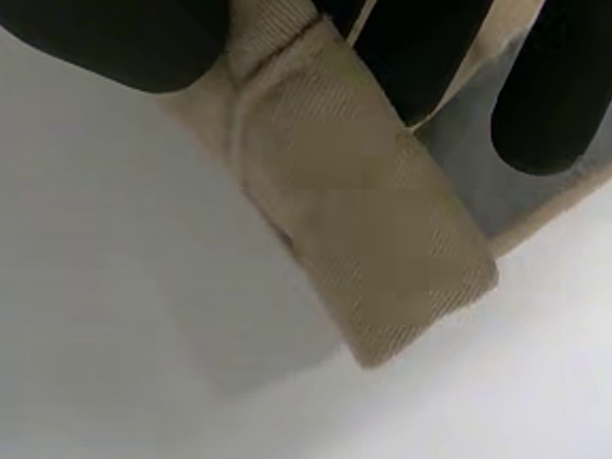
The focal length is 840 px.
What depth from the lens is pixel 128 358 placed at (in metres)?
0.174

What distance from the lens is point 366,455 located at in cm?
19.2

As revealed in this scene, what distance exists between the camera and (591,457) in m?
0.216

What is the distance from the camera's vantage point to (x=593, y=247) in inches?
8.88

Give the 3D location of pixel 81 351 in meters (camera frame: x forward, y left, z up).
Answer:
(0.170, 0.045, -0.024)

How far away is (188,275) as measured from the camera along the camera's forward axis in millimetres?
179

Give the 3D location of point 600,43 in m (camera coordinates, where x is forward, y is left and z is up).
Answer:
(0.126, -0.045, 0.028)

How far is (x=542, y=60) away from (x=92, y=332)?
0.102 meters

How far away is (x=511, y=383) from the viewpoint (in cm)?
20.9

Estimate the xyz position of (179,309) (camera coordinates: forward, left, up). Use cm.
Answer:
(17.8, 2.7, -1.6)

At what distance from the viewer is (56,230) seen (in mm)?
170

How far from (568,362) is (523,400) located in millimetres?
17

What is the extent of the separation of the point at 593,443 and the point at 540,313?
0.035 metres

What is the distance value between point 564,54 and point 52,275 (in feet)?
0.348

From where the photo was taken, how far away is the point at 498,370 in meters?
0.208

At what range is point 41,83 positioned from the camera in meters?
0.171
